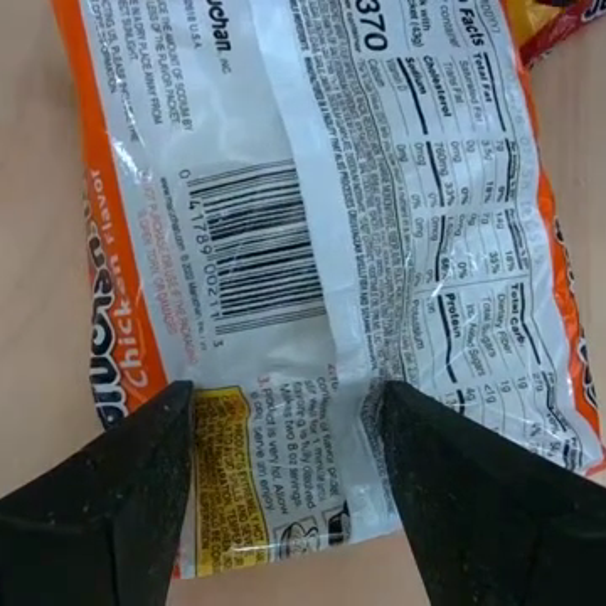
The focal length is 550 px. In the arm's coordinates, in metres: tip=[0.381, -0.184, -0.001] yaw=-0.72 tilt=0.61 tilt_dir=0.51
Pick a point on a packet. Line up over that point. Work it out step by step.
Packet: pixel (327, 251)
Where the gripper would land: (284, 404)
Offset right in the image ~ 0.005 m
Offset up in the image ~ 0.027 m
Image right, in the arm's axes = (cos(yaw), sin(yaw)) = (cos(-0.72), sin(-0.72)) = (0.752, -0.659)
Image up, in the arm's axes = (-sin(yaw), cos(yaw)) = (0.659, 0.752)
Move = offset right * image right + offset up * image up = 0.005 * (0.752, -0.659) + 0.027 * (0.659, 0.752) = (0.022, 0.017) m
Target = tip + move = (0.381, -0.184) + (0.022, 0.017) = (0.403, -0.167) m
Length of the move = sqrt(0.022**2 + 0.017**2) = 0.028 m
Already lined up (within 0.02 m)? 0.028 >= 0.02, so no
